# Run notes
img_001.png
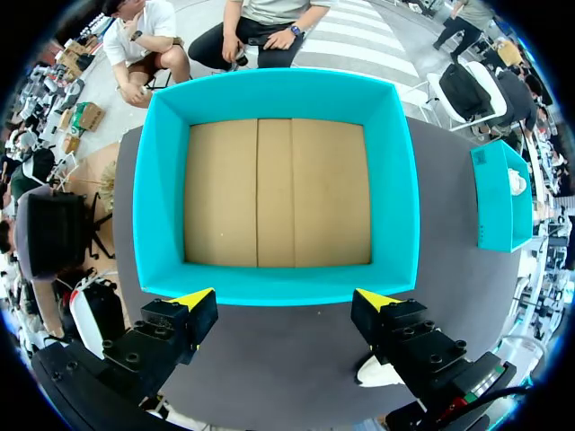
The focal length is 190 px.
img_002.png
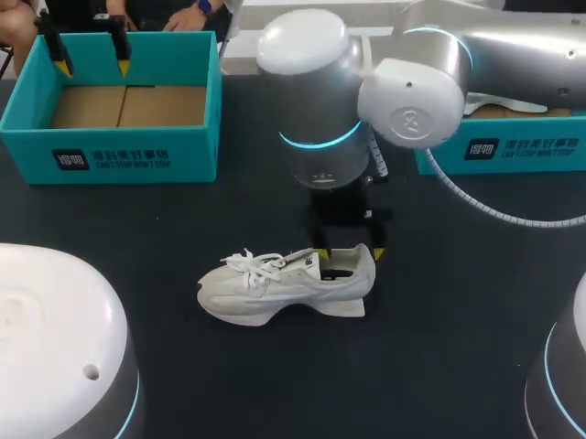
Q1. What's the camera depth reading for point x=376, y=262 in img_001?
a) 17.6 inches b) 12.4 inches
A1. b

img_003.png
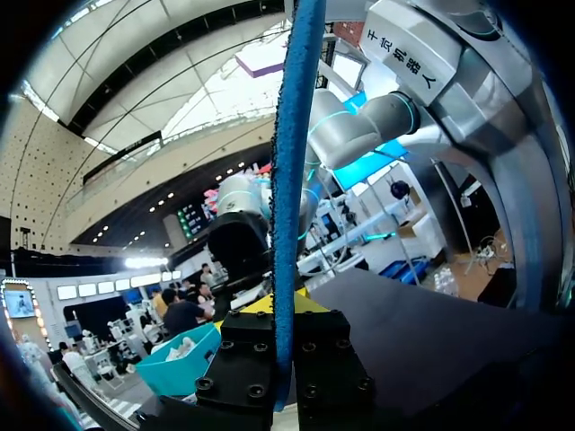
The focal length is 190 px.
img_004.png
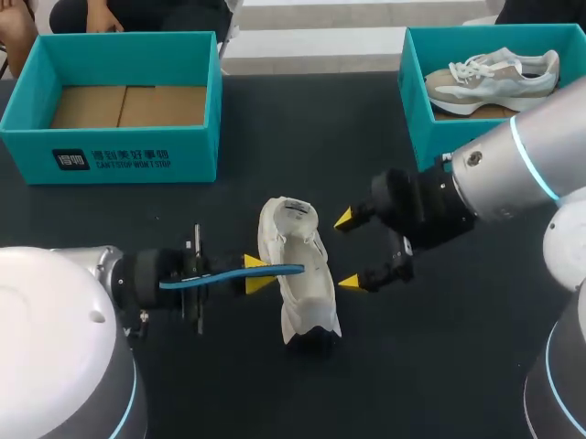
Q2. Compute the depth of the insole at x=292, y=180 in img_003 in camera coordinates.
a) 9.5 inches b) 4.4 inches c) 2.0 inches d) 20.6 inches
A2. c

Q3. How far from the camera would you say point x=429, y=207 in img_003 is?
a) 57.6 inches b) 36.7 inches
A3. a

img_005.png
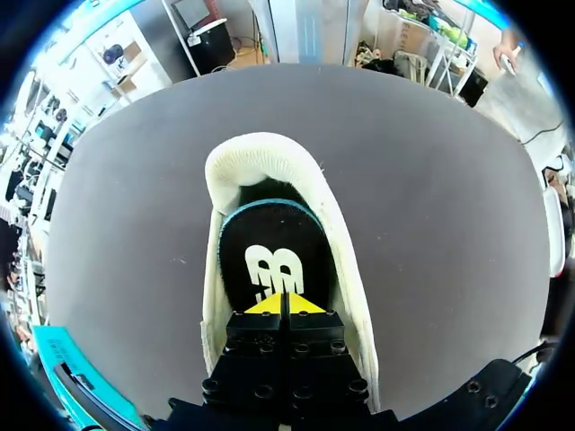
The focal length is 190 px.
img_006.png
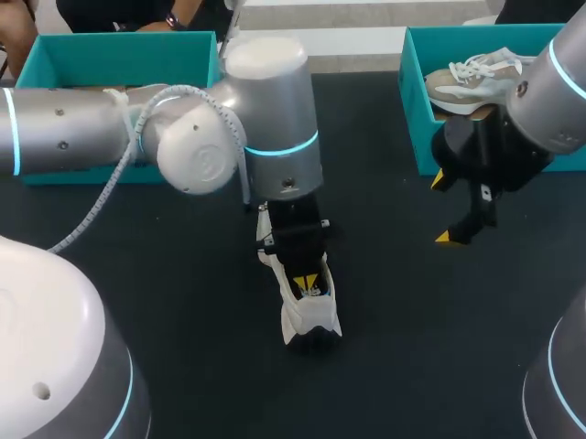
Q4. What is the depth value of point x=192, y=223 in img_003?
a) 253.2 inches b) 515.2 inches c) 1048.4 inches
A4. a

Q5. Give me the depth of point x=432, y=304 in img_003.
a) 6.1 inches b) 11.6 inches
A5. b

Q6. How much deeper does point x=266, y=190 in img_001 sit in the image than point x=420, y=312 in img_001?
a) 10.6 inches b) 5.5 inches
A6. a

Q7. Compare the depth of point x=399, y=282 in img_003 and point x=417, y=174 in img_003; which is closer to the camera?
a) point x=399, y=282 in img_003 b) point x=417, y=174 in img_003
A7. a

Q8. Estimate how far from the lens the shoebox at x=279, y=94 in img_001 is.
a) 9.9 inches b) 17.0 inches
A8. a

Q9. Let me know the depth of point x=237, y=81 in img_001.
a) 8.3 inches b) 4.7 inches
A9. a

